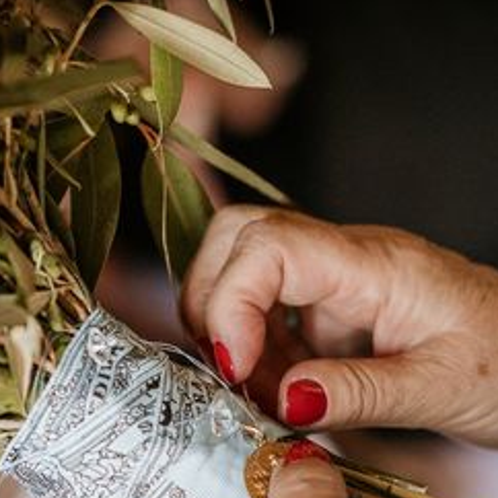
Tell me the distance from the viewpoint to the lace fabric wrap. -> Around 0.415 m
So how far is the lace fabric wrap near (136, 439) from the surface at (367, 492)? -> Around 0.072 m
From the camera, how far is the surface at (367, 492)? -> Around 0.445 m
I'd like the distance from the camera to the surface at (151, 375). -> Around 0.417 m
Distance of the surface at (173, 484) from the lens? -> Around 0.424 m
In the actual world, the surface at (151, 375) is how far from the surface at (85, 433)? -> Around 0.025 m
